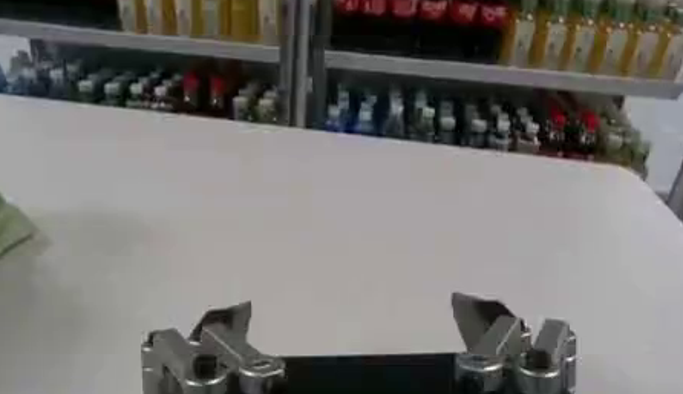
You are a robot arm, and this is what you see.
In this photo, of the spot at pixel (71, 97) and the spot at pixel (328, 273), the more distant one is the spot at pixel (71, 97).
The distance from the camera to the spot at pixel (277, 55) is 1.27 meters.
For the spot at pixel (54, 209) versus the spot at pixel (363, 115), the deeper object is the spot at pixel (363, 115).
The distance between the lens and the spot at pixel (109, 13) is 1.32 meters.
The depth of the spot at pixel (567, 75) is 1.23 meters.
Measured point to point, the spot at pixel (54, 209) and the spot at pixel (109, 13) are 1.08 meters apart.
